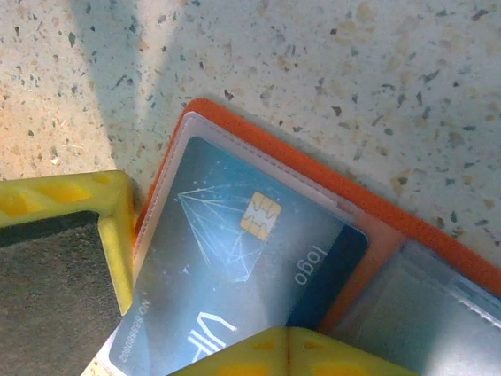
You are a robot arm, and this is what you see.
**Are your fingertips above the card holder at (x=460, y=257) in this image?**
No.

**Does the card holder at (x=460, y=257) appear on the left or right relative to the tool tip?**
Right.

